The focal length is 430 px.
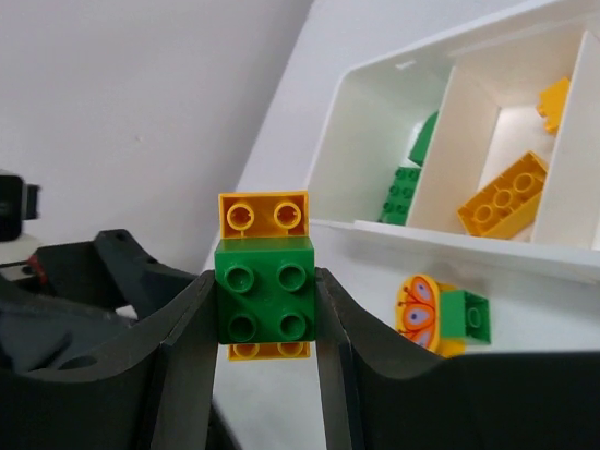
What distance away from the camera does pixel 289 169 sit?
593mm

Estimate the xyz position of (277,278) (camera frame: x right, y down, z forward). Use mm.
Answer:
(-7, 16, 130)

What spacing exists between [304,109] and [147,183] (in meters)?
0.30

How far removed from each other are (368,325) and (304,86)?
1.929 feet

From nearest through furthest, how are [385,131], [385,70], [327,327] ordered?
[327,327]
[385,70]
[385,131]

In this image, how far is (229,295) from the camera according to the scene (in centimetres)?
13.4

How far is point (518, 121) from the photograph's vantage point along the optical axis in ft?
1.06

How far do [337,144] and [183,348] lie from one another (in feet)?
1.01

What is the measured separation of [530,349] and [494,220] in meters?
0.08

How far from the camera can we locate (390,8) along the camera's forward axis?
1.713 feet

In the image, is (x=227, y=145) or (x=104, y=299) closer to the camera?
(x=104, y=299)

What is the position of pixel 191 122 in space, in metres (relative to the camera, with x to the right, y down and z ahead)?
(-0.185, -0.174, 0.725)

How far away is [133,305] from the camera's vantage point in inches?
10.01

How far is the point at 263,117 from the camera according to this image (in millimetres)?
786

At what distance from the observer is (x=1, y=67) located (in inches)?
22.61

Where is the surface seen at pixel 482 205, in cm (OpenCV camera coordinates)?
(12.8, -1.4, 30.7)

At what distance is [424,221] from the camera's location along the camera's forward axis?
0.990 ft

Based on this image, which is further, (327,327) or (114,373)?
(327,327)

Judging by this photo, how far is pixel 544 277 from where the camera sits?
0.914 ft

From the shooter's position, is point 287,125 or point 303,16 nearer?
point 287,125

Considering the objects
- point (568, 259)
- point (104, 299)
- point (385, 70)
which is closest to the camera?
point (568, 259)

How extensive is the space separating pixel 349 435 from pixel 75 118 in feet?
2.27

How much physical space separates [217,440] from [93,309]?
39.5 cm
